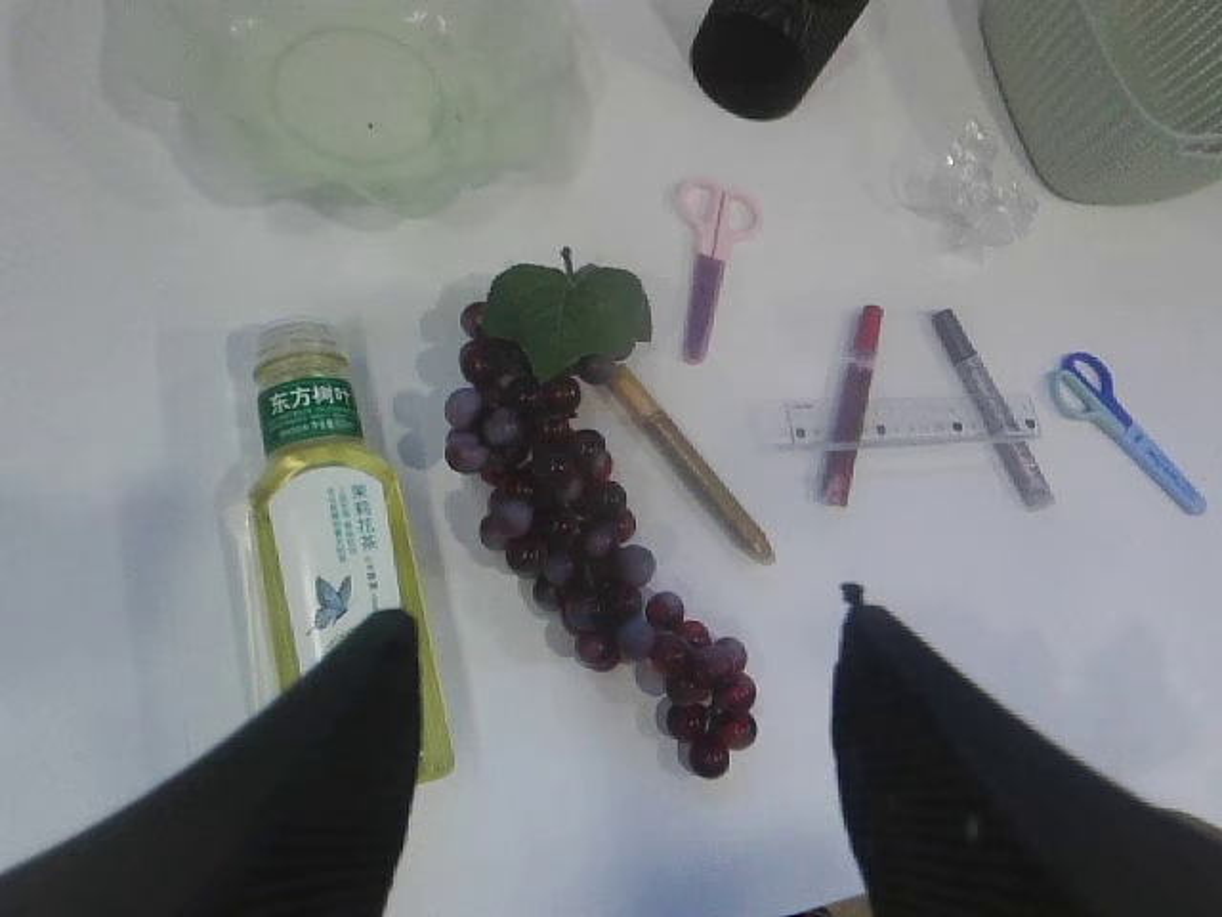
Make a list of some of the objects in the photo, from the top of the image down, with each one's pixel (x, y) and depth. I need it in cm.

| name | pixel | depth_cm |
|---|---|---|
| black cup | [757, 60] | 55.6 |
| green plastic basket | [1114, 102] | 58.0 |
| crumpled clear plastic | [398, 106] | 52.0 |
| crumpled clear plastic | [980, 207] | 62.4 |
| pink scissors | [720, 218] | 56.0 |
| blue scissors | [1081, 388] | 58.9 |
| clear ruler | [904, 421] | 53.9 |
| red pen | [839, 463] | 51.2 |
| gray pen | [1020, 463] | 54.8 |
| grape bunch | [558, 516] | 41.5 |

